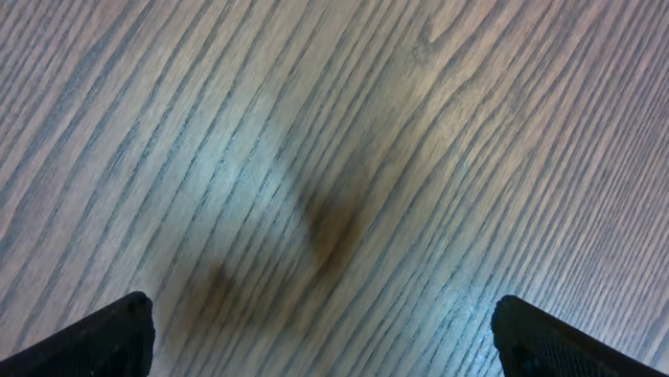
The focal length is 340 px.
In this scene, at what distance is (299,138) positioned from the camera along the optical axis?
0.479 feet

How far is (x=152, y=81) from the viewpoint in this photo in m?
0.142

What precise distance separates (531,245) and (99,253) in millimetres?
188

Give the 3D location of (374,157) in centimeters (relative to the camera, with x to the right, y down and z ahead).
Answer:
(1.9, -1.3, 14.9)

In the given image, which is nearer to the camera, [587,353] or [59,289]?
[587,353]

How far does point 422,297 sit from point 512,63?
0.114 m

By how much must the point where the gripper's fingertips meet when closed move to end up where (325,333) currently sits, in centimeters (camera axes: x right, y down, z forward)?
(-0.2, 2.8, 5.1)

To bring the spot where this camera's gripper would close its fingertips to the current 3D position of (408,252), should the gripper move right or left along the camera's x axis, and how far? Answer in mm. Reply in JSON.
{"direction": "right", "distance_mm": 34}

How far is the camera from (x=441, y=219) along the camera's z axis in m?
0.151

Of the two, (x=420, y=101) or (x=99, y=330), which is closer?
(x=99, y=330)

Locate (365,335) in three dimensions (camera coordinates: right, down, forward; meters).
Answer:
(0.015, 0.065, 0.147)

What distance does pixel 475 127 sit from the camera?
152 millimetres

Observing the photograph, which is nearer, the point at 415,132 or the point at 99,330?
the point at 99,330

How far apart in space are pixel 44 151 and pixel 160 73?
5.7 centimetres

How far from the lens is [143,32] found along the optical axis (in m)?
0.142

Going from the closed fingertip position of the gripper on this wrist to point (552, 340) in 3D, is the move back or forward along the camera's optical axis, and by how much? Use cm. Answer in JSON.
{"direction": "back", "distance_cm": 2.4}

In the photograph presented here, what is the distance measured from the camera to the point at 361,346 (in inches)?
5.80

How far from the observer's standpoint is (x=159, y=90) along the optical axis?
0.465 feet

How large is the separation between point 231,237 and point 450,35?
0.432 feet

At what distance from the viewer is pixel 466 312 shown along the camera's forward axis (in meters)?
0.151

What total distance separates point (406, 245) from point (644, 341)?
12.3 centimetres

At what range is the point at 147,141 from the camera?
14.1cm

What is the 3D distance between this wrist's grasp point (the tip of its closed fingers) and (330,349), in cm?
6.2

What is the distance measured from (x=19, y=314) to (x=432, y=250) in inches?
6.86

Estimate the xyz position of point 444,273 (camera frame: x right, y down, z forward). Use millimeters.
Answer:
(50, 39, 150)
